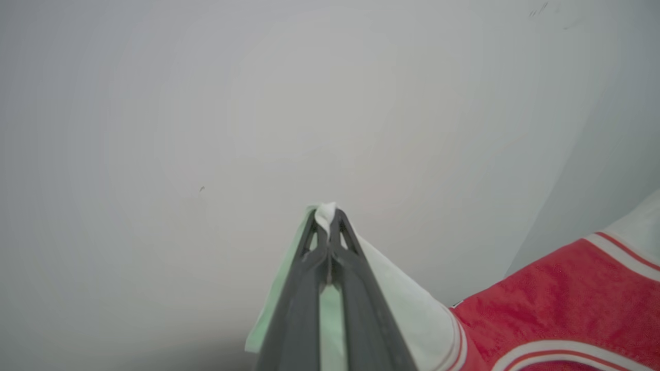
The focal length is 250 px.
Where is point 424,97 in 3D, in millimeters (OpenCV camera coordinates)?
(155, -133, 410)

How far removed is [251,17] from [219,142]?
0.170 meters

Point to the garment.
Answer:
[557, 299]

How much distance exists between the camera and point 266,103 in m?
0.356

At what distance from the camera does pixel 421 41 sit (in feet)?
1.232

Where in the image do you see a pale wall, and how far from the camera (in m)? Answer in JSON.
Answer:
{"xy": [258, 103], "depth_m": 0.353}

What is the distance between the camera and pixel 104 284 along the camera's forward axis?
41.9 cm

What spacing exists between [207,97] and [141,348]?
526 millimetres

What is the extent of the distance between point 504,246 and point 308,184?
525 mm

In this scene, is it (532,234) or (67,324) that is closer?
(67,324)

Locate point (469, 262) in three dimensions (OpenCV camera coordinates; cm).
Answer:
(33.5, 20.1, 59.6)

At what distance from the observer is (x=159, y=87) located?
12.69 inches

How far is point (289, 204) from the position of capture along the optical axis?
0.426 meters

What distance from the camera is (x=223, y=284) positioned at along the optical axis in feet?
1.520

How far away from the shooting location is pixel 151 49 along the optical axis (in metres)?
0.303

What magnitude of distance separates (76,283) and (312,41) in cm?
55.5

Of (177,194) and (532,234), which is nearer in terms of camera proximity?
(177,194)

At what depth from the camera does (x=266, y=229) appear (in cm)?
43.5

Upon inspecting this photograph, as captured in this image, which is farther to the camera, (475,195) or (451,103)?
(475,195)
